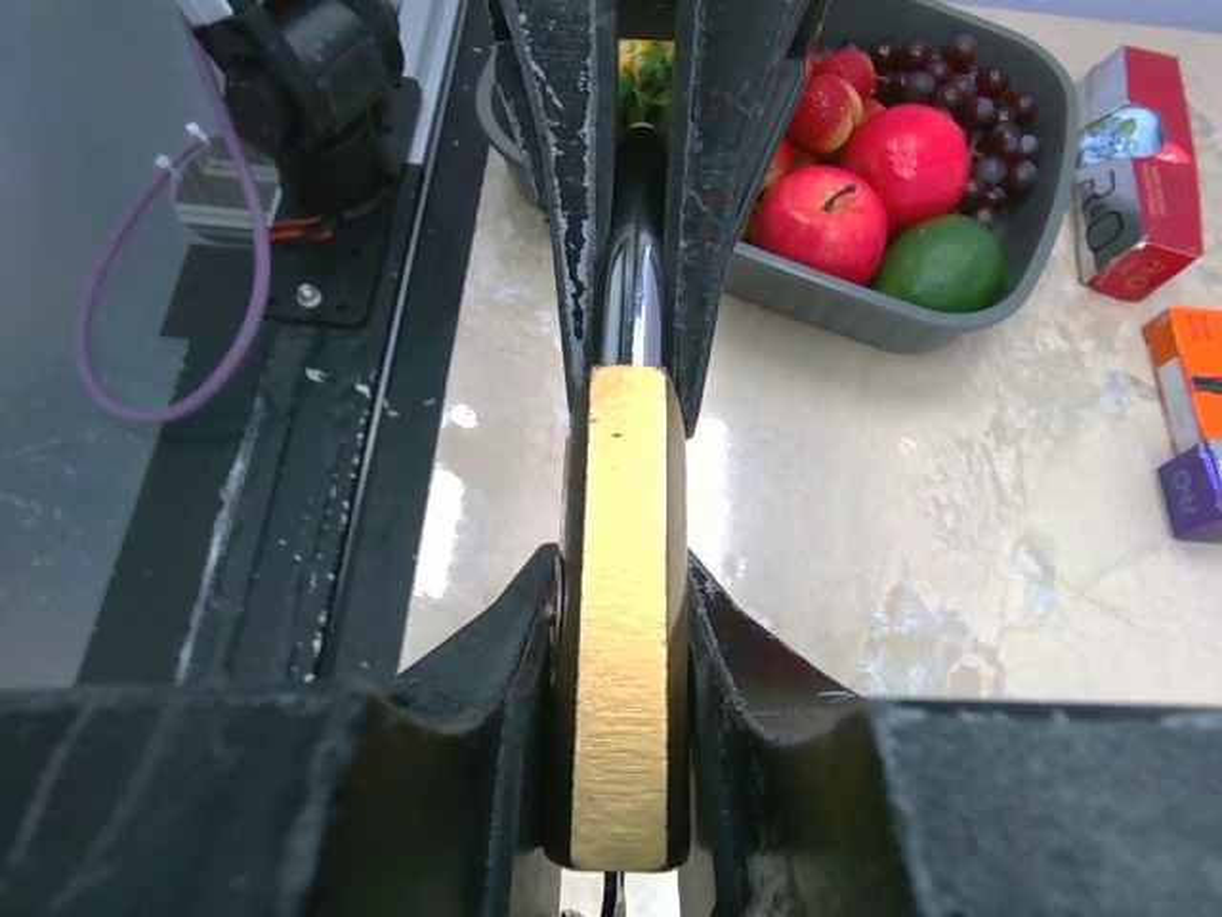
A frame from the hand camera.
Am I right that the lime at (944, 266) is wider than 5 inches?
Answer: no
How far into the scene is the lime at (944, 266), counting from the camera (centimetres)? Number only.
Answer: 42.2
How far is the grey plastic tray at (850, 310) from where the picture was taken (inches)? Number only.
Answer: 16.9
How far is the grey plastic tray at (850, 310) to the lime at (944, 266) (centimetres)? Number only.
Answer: 5.7
